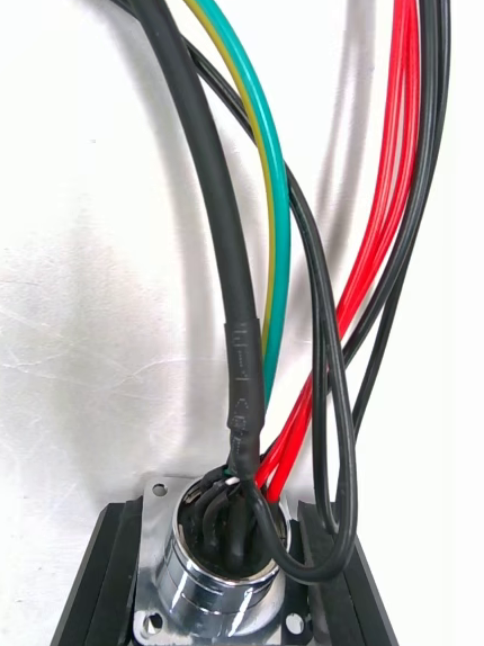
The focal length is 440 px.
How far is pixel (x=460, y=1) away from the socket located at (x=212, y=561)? 4.7 in
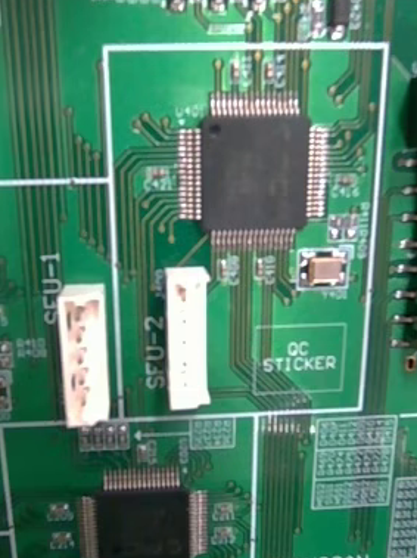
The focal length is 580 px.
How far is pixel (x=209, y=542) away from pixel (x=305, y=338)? 1.0 in
